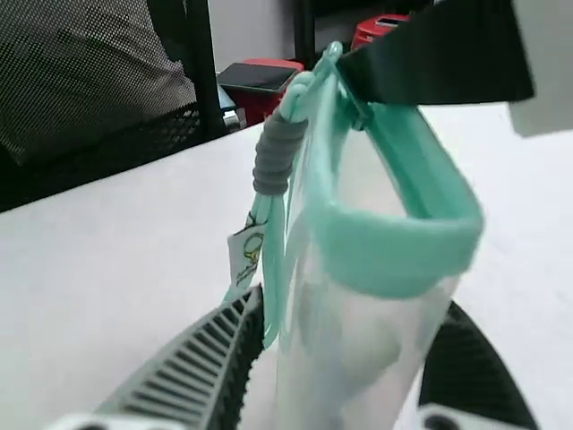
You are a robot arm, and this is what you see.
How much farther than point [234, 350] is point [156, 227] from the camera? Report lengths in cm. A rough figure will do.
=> ~30 centimeters
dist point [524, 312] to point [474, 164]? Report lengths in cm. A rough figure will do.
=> ~17 centimeters
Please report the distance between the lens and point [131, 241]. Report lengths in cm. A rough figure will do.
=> ~39 centimeters
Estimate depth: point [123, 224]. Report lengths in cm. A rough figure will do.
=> ~42 centimeters
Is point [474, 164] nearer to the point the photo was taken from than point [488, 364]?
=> no
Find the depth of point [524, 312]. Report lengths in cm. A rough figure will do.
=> ~27 centimeters
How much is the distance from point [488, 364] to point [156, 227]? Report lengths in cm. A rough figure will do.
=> ~36 centimeters
